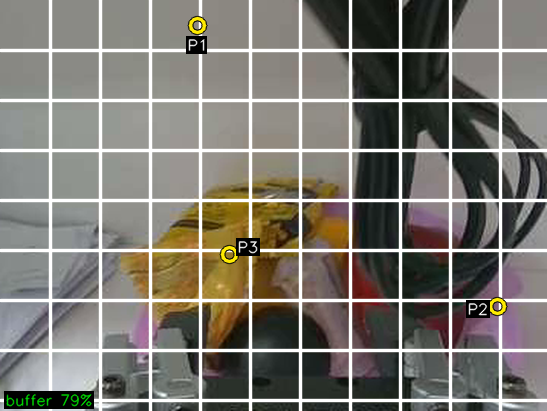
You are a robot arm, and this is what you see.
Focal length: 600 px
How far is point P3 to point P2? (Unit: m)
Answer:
0.15 m.
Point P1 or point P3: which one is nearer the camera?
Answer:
Point P3.
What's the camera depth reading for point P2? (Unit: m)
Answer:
0.33 m.
